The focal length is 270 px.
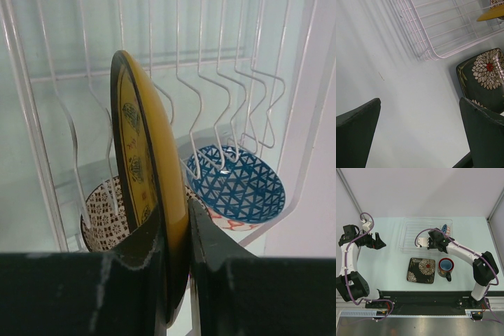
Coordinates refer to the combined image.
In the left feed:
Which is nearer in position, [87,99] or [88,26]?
[88,26]

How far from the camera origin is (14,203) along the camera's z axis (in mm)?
238

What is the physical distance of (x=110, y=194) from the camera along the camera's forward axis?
241 mm

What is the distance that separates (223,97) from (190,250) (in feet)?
0.995

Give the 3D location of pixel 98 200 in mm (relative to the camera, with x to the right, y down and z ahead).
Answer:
(-58, 27, 233)

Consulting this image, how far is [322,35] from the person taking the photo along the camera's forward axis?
0.402 m

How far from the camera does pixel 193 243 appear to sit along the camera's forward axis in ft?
0.271

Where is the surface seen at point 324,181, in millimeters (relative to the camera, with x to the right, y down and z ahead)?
(284, 25, 481)

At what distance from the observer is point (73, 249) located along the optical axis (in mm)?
291

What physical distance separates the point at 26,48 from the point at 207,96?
7.81 inches

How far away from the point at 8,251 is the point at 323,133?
0.476 metres

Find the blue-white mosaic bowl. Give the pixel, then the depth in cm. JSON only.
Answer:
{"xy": [237, 185], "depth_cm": 34.8}

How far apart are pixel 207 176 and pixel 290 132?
252 mm

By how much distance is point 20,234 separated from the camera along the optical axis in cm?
25.1

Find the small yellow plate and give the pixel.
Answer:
(144, 140)

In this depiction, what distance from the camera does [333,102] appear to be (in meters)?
0.423

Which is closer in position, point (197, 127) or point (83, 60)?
point (83, 60)

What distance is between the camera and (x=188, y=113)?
12.65 inches

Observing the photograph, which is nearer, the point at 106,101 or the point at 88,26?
the point at 88,26
